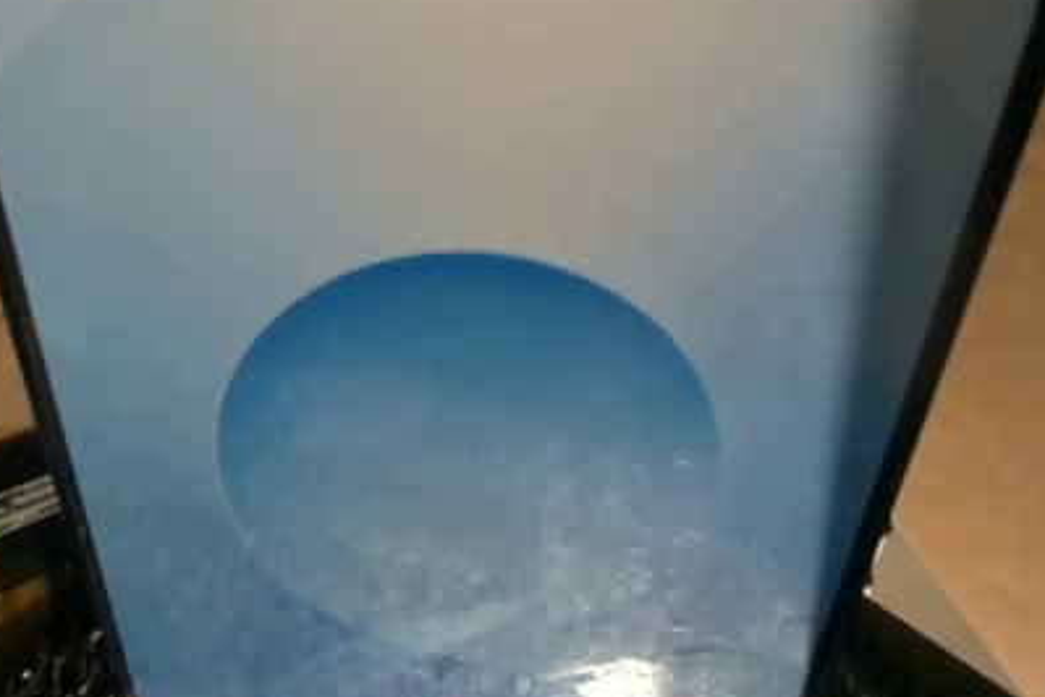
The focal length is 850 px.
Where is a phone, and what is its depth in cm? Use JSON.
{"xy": [491, 155], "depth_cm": 6.6}
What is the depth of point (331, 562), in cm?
8.5
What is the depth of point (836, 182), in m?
0.066
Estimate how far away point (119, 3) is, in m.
0.062
